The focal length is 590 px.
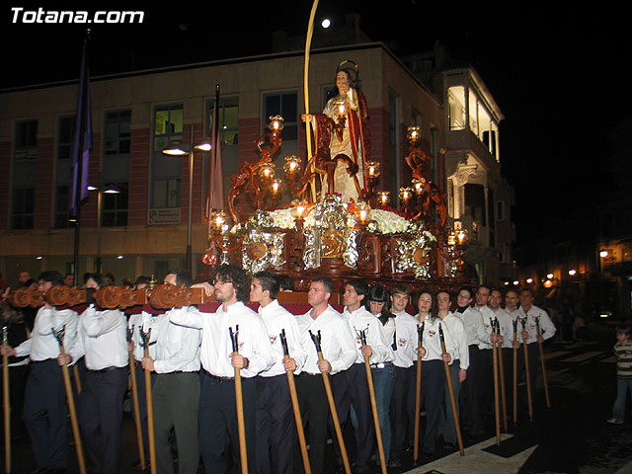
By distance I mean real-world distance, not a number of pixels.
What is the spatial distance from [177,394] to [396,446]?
298 cm

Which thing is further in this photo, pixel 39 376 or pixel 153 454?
pixel 39 376

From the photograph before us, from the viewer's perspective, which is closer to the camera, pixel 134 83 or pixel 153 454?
pixel 153 454

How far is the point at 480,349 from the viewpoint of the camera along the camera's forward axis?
30.2 ft

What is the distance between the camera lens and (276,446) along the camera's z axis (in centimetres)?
549

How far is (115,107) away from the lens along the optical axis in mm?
24625

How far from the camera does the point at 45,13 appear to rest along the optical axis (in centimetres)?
2025

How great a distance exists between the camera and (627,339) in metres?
9.73

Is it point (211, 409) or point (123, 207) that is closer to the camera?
point (211, 409)

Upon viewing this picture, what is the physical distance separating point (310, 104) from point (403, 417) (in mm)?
16929

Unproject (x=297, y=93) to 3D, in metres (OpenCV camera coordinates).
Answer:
(-0.71, -5.58, 23.02)

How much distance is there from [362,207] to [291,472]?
4520 mm

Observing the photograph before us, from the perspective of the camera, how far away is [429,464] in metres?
7.00

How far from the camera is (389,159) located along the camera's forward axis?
76.0 feet

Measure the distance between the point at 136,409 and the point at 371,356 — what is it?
2744 millimetres

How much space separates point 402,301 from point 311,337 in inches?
74.3

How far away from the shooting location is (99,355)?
243 inches

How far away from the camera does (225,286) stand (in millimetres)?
5332

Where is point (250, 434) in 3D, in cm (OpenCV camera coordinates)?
(-60, 180, 539)

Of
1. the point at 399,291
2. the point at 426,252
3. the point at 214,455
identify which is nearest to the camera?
the point at 214,455

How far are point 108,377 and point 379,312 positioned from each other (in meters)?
3.20

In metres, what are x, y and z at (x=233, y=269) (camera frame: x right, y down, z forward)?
(-0.75, 0.29, 5.42)

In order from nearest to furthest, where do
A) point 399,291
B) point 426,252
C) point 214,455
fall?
point 214,455 → point 399,291 → point 426,252
